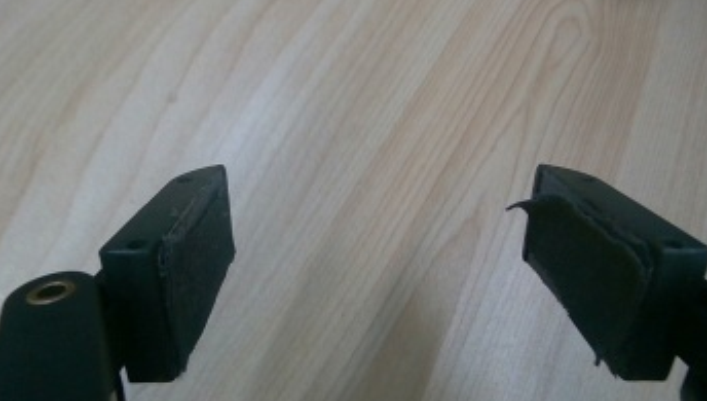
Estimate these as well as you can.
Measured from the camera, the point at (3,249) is 13.2 cm away.
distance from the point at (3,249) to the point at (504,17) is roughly 19.8 cm
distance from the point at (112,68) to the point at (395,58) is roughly 10.5 cm
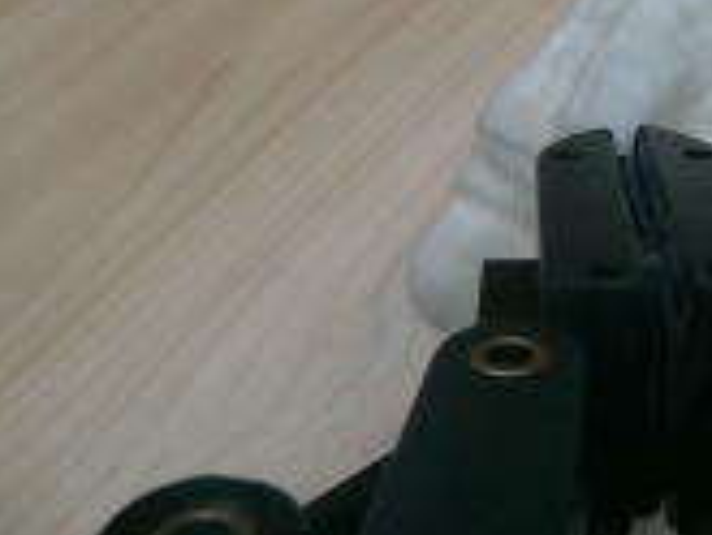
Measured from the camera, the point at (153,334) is 20.3 cm away.
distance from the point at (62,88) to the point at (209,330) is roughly 7.7 cm
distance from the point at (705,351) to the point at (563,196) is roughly 2.3 cm
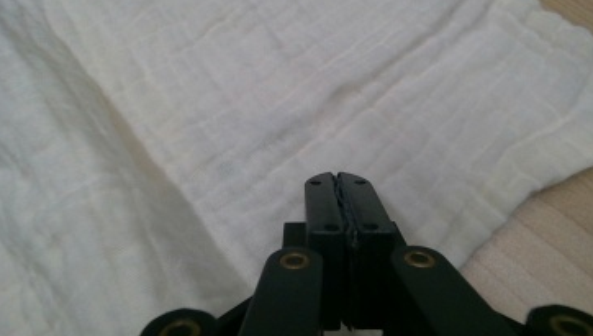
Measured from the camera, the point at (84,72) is 14.3 cm away.
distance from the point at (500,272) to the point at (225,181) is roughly 9.1 cm
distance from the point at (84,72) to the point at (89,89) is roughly 0.9 cm
